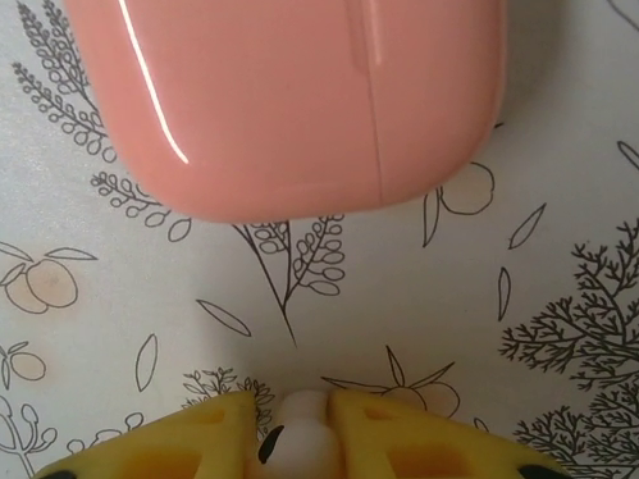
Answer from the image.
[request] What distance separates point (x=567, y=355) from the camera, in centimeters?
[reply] Approx. 8.8cm
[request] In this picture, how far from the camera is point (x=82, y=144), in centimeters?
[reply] Approx. 7.1cm
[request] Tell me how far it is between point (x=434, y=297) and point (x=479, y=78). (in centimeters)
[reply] Approx. 4.3cm
